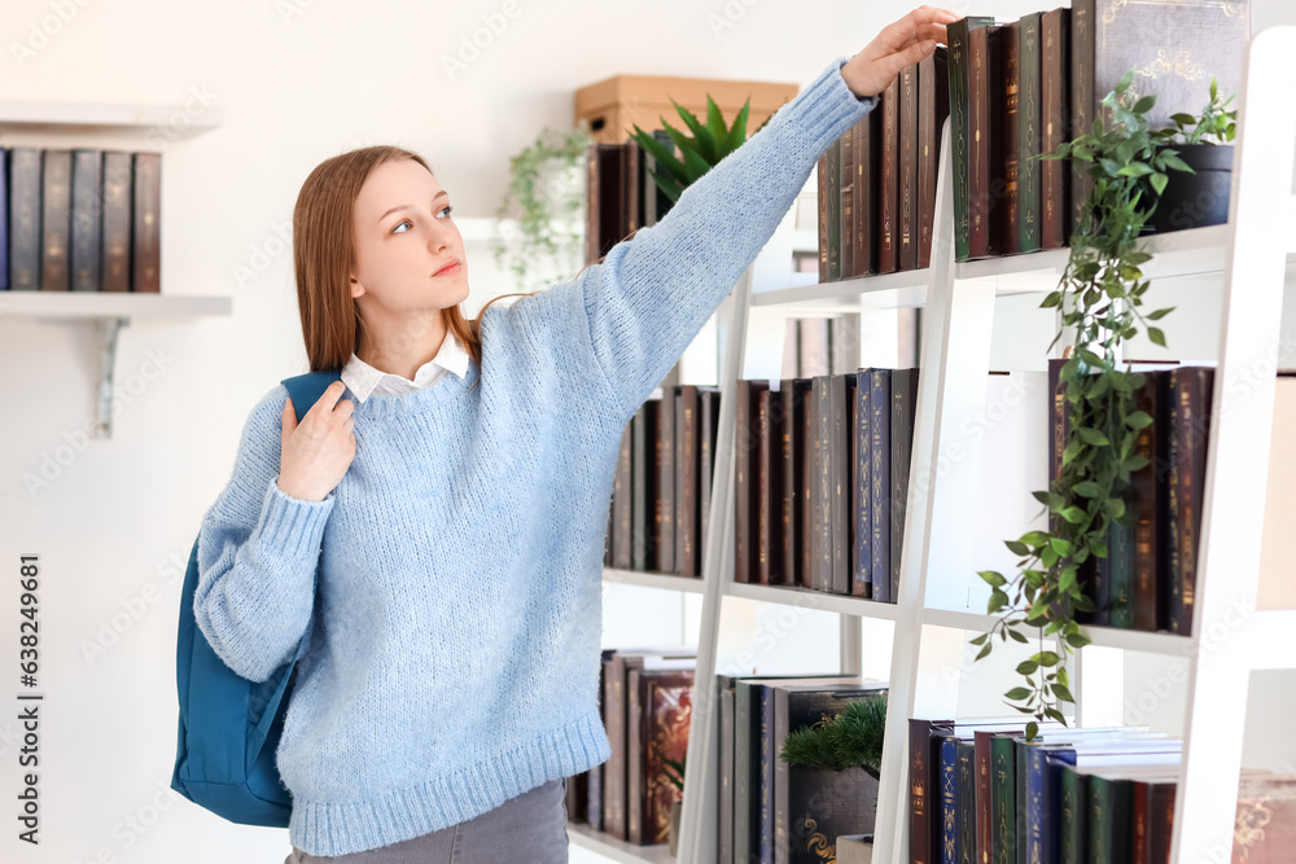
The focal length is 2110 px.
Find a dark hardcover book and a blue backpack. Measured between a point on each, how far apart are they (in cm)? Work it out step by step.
Dark hardcover book: at (1187, 483), depth ~ 183.7 cm
Blue backpack: at (233, 704), depth ~ 222.9 cm
Offset in the image plane ~ 94.0 cm
Depth offset = 222.9 - 183.7 = 39.2 cm
Distance = sqrt(offset in the image plane**2 + depth offset**2) = sqrt(94.0**2 + 39.2**2) = 101.8 cm
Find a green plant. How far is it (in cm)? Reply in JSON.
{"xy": [1091, 403], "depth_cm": 192.0}
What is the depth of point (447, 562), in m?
2.166
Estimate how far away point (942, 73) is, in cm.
214.1
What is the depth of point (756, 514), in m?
2.482
